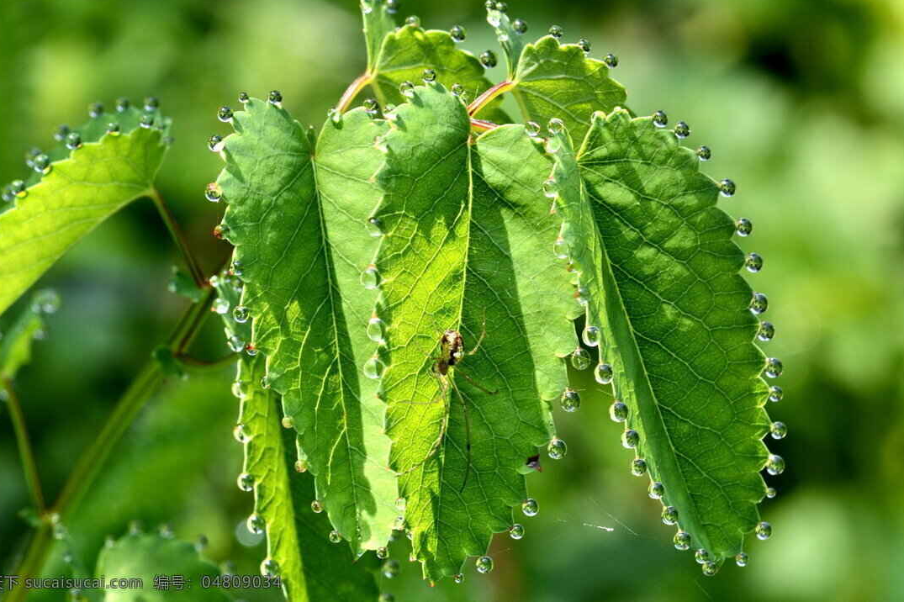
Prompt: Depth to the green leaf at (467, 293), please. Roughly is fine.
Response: 0.12 m

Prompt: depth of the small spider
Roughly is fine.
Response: 0.12 m

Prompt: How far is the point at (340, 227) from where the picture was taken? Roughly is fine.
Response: 0.12 m

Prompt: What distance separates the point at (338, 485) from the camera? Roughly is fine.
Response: 0.12 m

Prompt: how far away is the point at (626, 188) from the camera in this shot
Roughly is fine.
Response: 0.12 m

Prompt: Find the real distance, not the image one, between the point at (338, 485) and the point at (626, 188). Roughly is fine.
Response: 0.03 m

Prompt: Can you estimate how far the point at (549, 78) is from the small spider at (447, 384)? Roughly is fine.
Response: 0.03 m

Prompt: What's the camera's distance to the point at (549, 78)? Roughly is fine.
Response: 0.13 m

